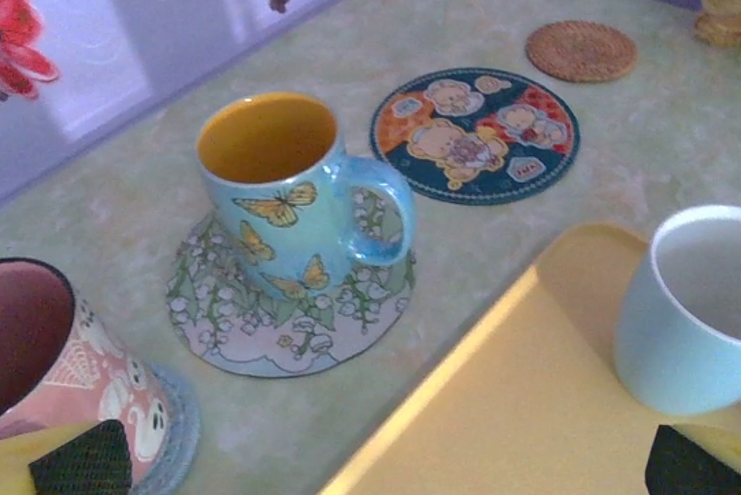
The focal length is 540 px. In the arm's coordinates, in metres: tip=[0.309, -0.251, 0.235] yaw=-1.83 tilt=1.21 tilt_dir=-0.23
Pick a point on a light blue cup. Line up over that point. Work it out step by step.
Light blue cup: at (718, 316)
Spot straight below the gripper: below the image
Offset right in the image ≈ 0.172 m
Offset up in the image ≈ 0.128 m
Image right, in the arm's axes = (cos(yaw), sin(yaw)) = (cos(-1.83), sin(-1.83)) = (-0.256, -0.967)
Image up, in the arm's axes = (-sin(yaw), cos(yaw)) = (0.967, -0.256)
Move = offset right * image right + offset up * image up = 0.172 * (-0.256, -0.967) + 0.128 * (0.967, -0.256) = (0.080, -0.199) m
Goal = tip + move = (0.309, -0.251) + (0.080, -0.199) = (0.389, -0.450) m
Distance to move = sqrt(0.080^2 + (-0.199)^2) = 0.214 m
Lined up before the move (within 0.02 m)? 0.214 >= 0.02, so no
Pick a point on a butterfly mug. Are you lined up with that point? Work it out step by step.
Butterfly mug: at (292, 247)
Spot straight below the gripper: below the image
Offset right in the image ≈ -0.069 m
Offset up in the image ≈ 0.168 m
Image right, in the arm's axes = (cos(yaw), sin(yaw)) = (cos(-1.83), sin(-1.83)) = (-0.256, -0.967)
Image up, in the arm's axes = (-sin(yaw), cos(yaw)) = (0.967, -0.256)
Move = offset right * image right + offset up * image up = -0.069 * (-0.256, -0.967) + 0.168 * (0.967, -0.256) = (0.180, 0.024) m
Goal = tip + move = (0.309, -0.251) + (0.180, 0.024) = (0.489, -0.227) m
Distance to move = sqrt(0.180^2 + 0.024^2) = 0.182 m
Lined up (within 0.02 m)? 0.182 >= 0.02, so no
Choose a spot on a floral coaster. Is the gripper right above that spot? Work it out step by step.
Floral coaster: at (252, 333)
Spot straight below the gripper: below the image
Offset right in the image ≈ -0.106 m
Offset up in the image ≈ 0.147 m
Image right, in the arm's axes = (cos(yaw), sin(yaw)) = (cos(-1.83), sin(-1.83)) = (-0.256, -0.967)
Image up, in the arm's axes = (-sin(yaw), cos(yaw)) = (0.967, -0.256)
Move = offset right * image right + offset up * image up = -0.106 * (-0.256, -0.967) + 0.147 * (0.967, -0.256) = (0.169, 0.065) m
Goal = tip + move = (0.309, -0.251) + (0.169, 0.065) = (0.478, -0.186) m
Distance to move = sqrt(0.169^2 + 0.065^2) = 0.181 m
Lined up (within 0.02 m)? 0.181 >= 0.02, so no
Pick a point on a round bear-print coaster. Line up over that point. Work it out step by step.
Round bear-print coaster: at (471, 135)
Spot straight below the gripper: below the image
Offset right in the image ≈ 0.055 m
Offset up in the image ≈ 0.343 m
Image right, in the arm's axes = (cos(yaw), sin(yaw)) = (cos(-1.83), sin(-1.83)) = (-0.256, -0.967)
Image up, in the arm's axes = (-sin(yaw), cos(yaw)) = (0.967, -0.256)
Move = offset right * image right + offset up * image up = 0.055 * (-0.256, -0.967) + 0.343 * (0.967, -0.256) = (0.318, -0.141) m
Goal = tip + move = (0.309, -0.251) + (0.318, -0.141) = (0.627, -0.392) m
Distance to move = sqrt(0.318^2 + (-0.141)^2) = 0.348 m
Lined up before the move (within 0.02 m)? 0.348 >= 0.02, so no
